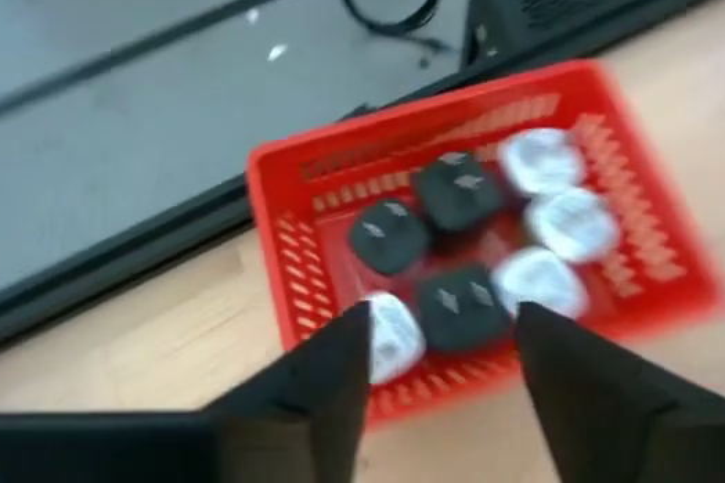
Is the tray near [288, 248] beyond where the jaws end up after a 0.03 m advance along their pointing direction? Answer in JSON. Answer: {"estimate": true}
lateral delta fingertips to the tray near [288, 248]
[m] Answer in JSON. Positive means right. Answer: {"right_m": -0.054}
